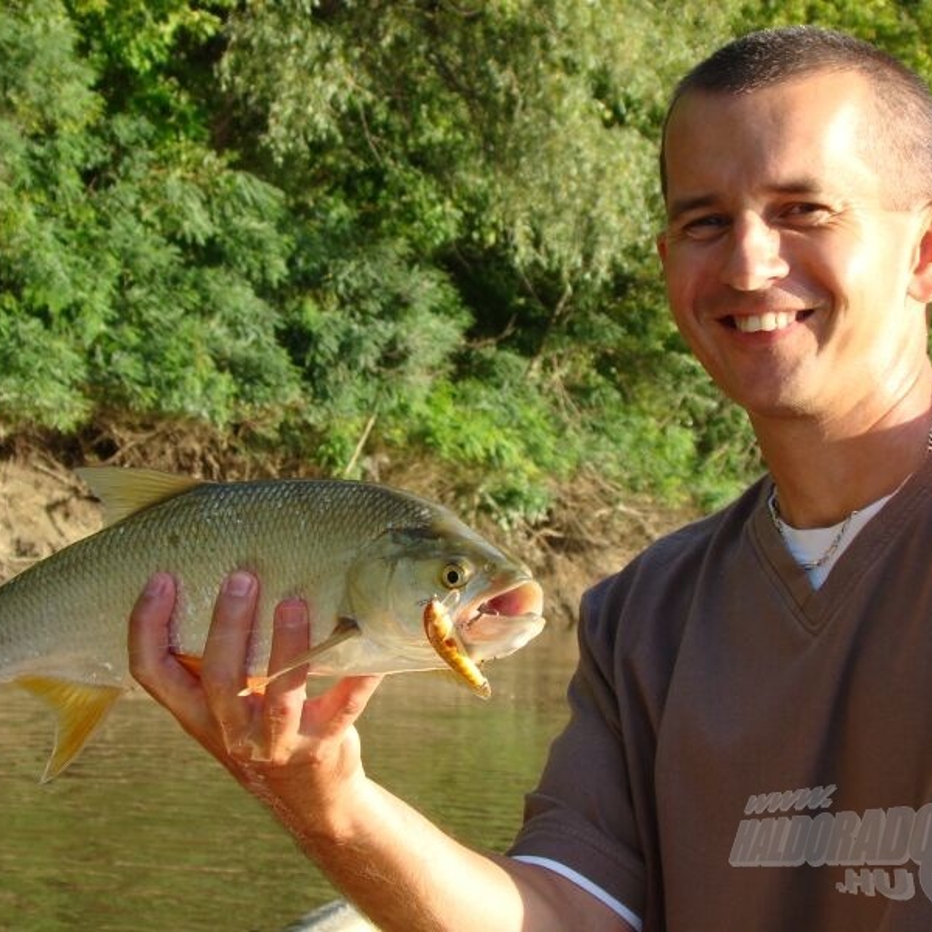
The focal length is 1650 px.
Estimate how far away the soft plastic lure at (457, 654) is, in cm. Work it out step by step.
Edges: (428, 603), (483, 698)
True span ≈ 14.4 cm
Apparent span = √((483 − 428)² + (698 − 603)²) = 110 px
Depth = focal length × true span / apparent span = 1650 × 14.4 / 110 = 216.0 cm
